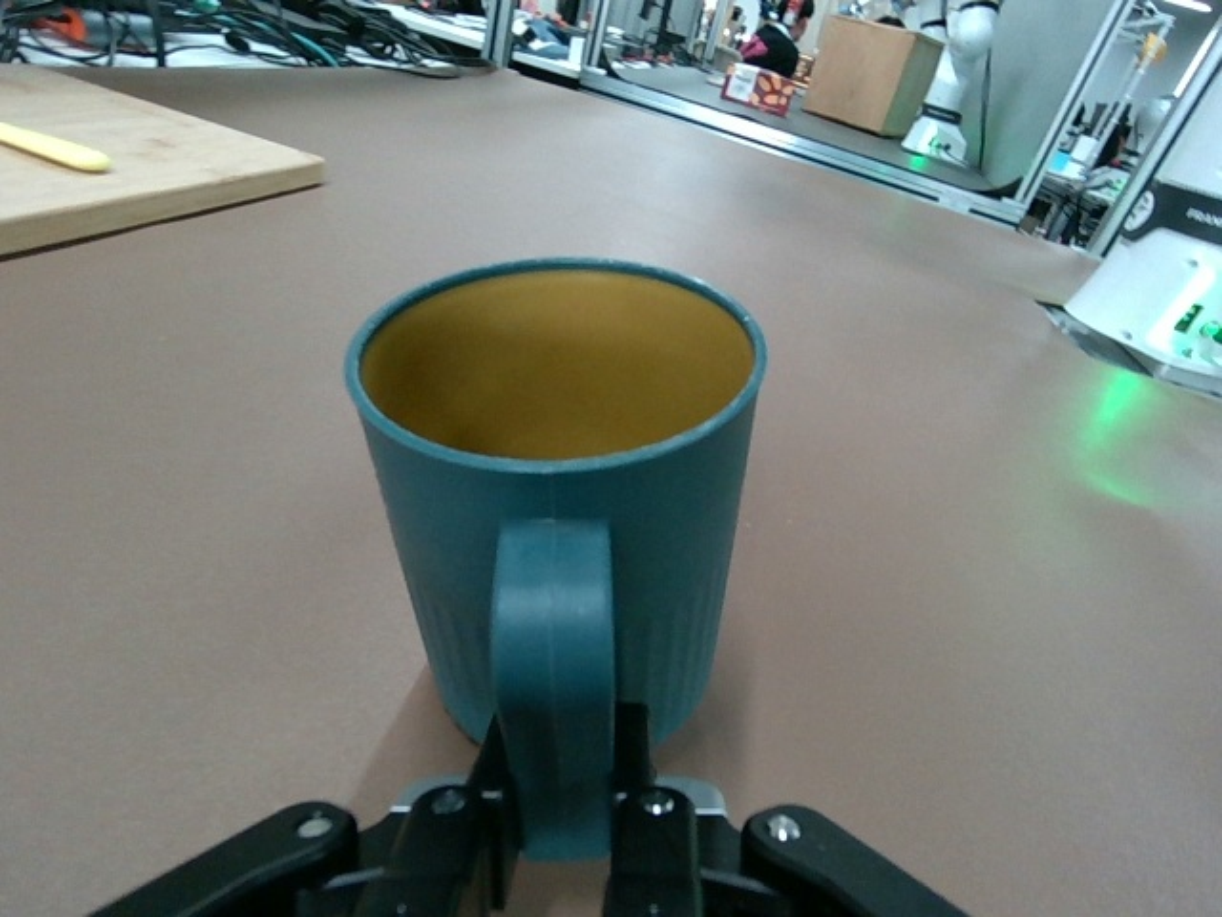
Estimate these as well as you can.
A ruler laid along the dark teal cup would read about 118 millimeters.
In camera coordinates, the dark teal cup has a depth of 193 millimeters.
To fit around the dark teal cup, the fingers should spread 71 millimeters.
